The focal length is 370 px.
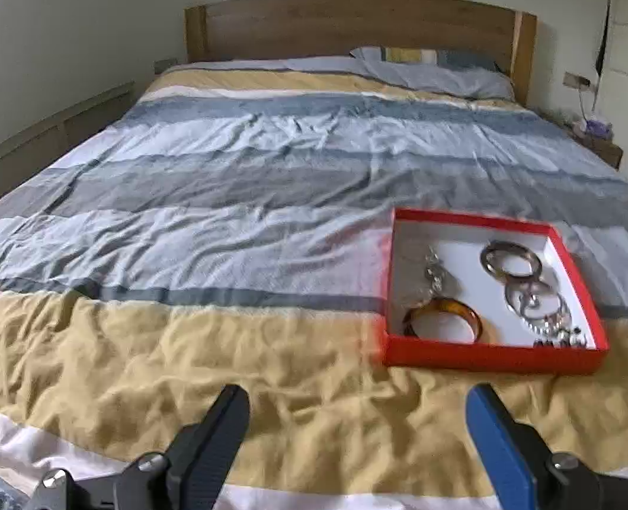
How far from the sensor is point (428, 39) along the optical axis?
1.55m

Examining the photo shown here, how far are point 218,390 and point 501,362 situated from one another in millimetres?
226

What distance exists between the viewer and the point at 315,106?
3.613 feet

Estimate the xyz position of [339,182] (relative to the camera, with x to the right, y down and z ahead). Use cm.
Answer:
(4.0, -11.7, 57.9)

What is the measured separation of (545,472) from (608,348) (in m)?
0.26

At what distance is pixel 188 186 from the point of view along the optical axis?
23.44 inches

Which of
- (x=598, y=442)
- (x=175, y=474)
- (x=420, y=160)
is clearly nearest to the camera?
(x=175, y=474)

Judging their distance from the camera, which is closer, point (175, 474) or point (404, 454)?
point (175, 474)

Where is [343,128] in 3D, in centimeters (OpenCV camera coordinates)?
(6.6, -31.4, 86.3)

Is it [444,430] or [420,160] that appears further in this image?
[420,160]

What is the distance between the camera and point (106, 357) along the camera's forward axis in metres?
0.29

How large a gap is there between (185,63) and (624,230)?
219.3 centimetres

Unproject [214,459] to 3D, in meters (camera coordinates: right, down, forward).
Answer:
(-0.026, 0.048, 0.076)

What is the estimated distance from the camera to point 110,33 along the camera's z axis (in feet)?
5.15

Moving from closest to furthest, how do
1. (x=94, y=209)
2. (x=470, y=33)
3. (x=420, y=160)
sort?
(x=94, y=209), (x=420, y=160), (x=470, y=33)

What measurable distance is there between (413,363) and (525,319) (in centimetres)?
13.5

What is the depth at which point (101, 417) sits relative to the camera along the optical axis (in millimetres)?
228

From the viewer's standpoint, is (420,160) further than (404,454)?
Yes

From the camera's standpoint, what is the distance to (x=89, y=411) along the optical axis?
0.764ft

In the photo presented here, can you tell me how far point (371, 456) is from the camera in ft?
0.69

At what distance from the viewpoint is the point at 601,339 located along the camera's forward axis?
240mm

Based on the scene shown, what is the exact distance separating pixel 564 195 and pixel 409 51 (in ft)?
4.44

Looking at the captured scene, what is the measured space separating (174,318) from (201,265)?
8.4 cm
